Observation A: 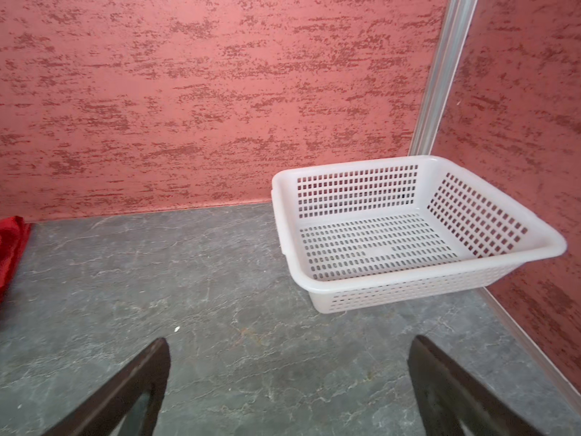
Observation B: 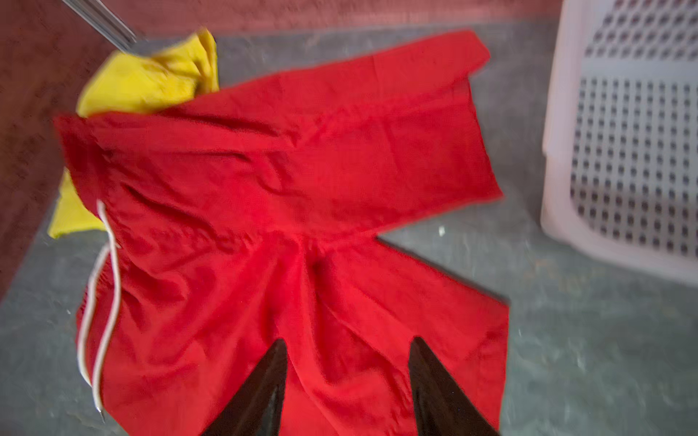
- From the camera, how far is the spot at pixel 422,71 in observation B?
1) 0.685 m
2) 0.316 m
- 2) 0.316 m
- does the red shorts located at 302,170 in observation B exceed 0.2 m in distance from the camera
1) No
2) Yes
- 2) Yes
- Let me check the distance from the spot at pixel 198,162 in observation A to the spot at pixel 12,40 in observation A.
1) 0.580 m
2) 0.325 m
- 2) 0.325 m
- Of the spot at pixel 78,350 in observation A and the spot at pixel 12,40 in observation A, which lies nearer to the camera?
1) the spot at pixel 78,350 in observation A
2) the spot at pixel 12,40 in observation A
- 1) the spot at pixel 78,350 in observation A
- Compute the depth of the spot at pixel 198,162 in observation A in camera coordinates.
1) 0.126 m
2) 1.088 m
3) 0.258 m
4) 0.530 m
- 4) 0.530 m
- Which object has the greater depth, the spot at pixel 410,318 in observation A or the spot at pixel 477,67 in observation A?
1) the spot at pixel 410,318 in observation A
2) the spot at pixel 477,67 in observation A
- 2) the spot at pixel 477,67 in observation A
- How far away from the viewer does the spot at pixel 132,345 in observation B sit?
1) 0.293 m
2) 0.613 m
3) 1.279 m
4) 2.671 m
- 1) 0.293 m
